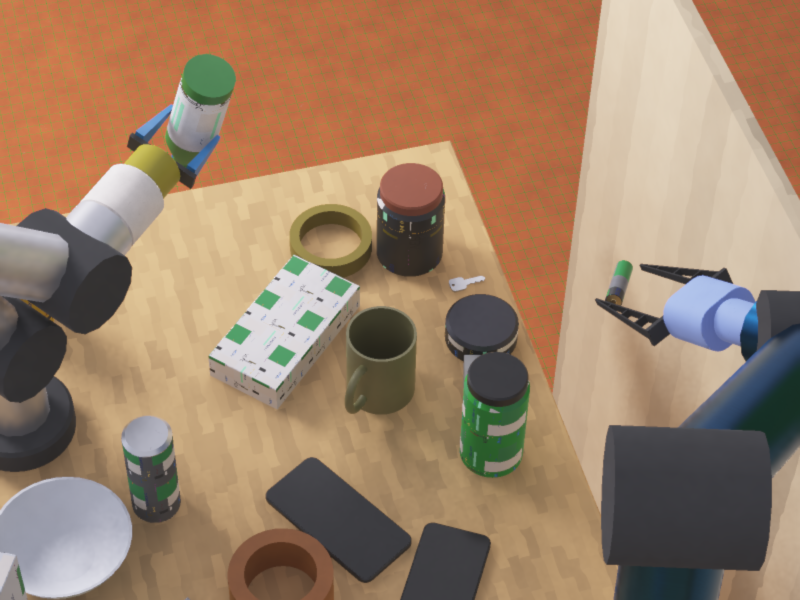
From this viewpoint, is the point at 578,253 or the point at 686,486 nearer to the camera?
the point at 686,486

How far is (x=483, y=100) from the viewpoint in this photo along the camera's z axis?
11.708 ft

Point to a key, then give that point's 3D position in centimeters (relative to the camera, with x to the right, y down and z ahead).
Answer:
(463,283), at (7.6, -2.0, 235.9)

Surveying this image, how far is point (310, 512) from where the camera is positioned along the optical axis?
7.035 ft

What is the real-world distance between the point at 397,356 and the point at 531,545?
0.252 metres

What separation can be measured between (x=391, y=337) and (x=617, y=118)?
1.420 feet

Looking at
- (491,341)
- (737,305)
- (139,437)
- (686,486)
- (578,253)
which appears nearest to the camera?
(686,486)

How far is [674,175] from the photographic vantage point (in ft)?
7.473

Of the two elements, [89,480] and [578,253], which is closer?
[89,480]

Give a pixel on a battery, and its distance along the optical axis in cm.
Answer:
[619,282], 204.9 cm

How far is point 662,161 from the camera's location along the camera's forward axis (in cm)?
230.9

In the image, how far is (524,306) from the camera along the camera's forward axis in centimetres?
326.7

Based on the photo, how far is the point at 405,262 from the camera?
234.0 centimetres

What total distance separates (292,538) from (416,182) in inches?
18.28

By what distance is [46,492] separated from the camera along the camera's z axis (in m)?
2.125

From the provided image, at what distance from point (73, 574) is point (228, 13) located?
1.808m

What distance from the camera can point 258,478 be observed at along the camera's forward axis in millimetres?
2181

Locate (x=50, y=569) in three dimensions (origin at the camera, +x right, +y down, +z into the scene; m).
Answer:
(-0.371, 0.286, 2.099)

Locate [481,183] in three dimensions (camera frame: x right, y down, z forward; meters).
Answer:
(0.142, -0.203, 3.440)
